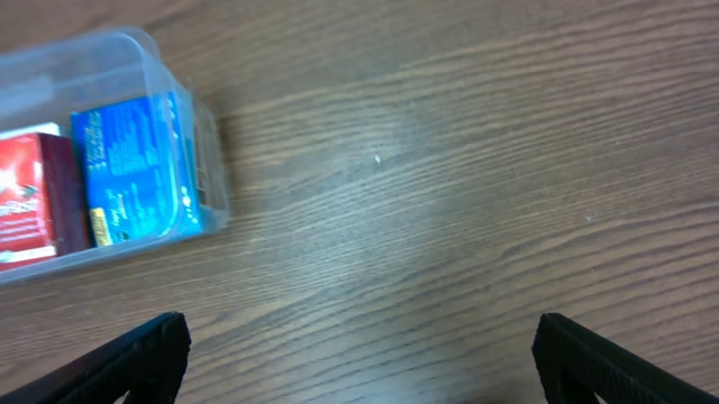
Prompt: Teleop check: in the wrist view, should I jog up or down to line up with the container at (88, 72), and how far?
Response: 0.049 m up.

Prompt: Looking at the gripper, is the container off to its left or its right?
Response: Left.

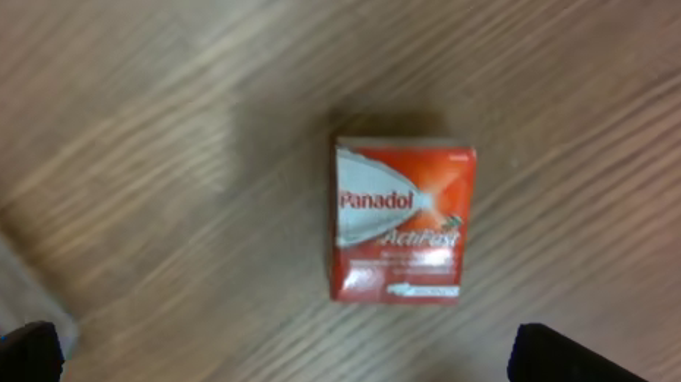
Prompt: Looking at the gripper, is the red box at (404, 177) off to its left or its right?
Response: Right.

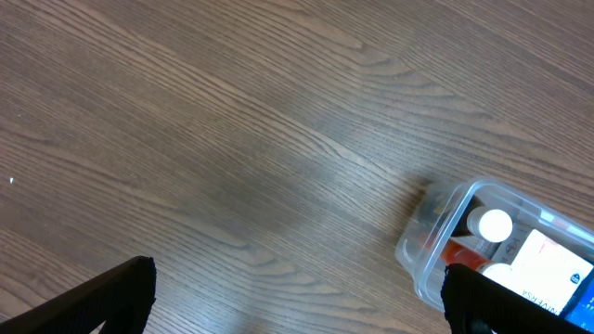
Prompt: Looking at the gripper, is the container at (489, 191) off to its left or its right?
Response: Right.

